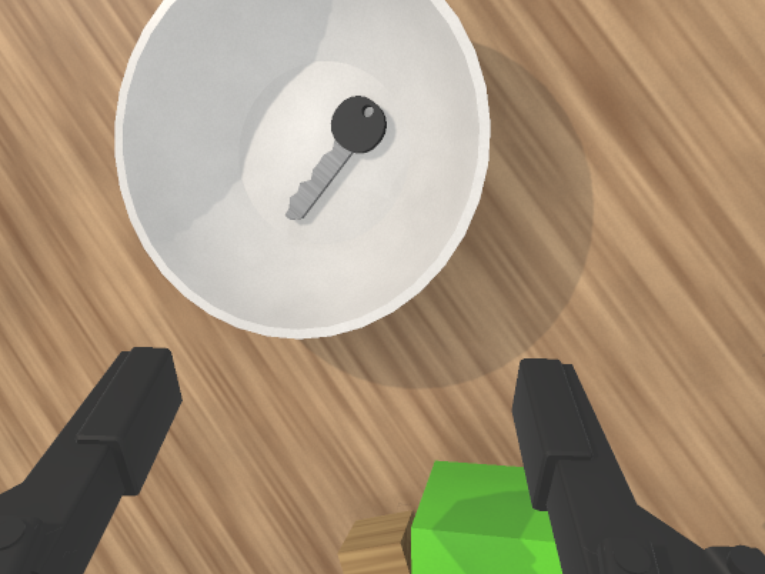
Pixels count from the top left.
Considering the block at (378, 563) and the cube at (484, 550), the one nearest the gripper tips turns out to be the cube.
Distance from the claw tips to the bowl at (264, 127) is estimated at 12.2 cm.
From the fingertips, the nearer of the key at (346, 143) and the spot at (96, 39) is the key at (346, 143).
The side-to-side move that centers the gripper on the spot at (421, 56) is 1.6 cm right.
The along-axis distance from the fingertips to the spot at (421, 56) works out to 10.2 cm.
